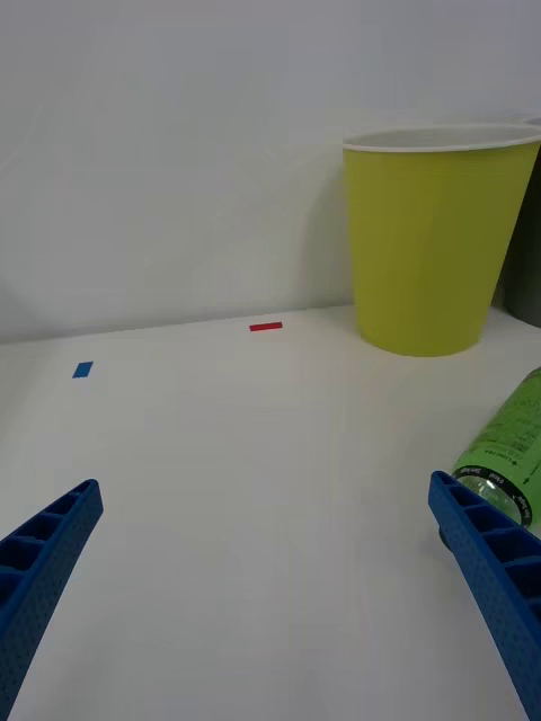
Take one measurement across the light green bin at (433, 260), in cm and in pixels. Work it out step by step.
True size ≈ 27.8 cm
Edge pixels: (440, 129), (457, 351)
Apparent size = √((457 - 440)² + (351 - 129)²) = 223 px
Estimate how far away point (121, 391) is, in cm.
51.6
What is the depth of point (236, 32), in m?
0.489
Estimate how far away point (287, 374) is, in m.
0.517
